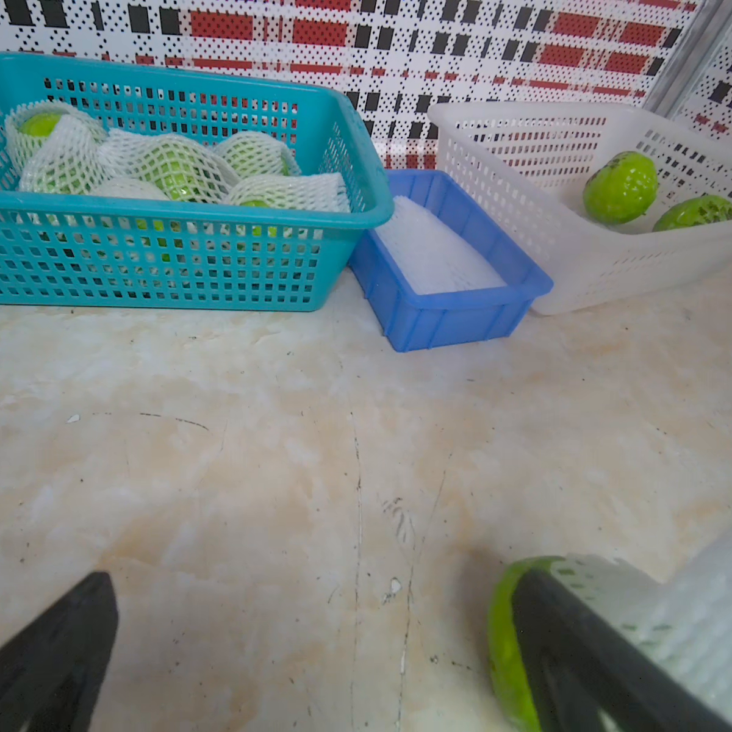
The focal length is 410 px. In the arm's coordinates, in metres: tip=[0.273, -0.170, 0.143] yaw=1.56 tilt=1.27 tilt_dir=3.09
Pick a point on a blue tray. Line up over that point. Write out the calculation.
Blue tray: at (451, 318)
Spot straight below the gripper: (278, 700)
Error right in the image ≈ 0.123 m
Error up in the image ≈ 0.223 m
Image right, in the arm's axes = (cos(yaw), sin(yaw)) = (cos(1.56), sin(1.56)) = (0.011, 1.000)
Image up, in the arm's axes = (-sin(yaw), cos(yaw)) = (-1.000, 0.011)
Move = error right × image right + error up × image up = 0.123 × (0.011, 1.000) + 0.223 × (-1.000, 0.011) = (-0.222, 0.125) m
New position = tip + move = (0.273, -0.170) + (-0.222, 0.125) = (0.051, -0.045) m
Length of the move = √((-0.222)² + 0.125²) = 0.255 m
Lined up before the move (within 0.02 m)? 0.255 ≥ 0.02, so no
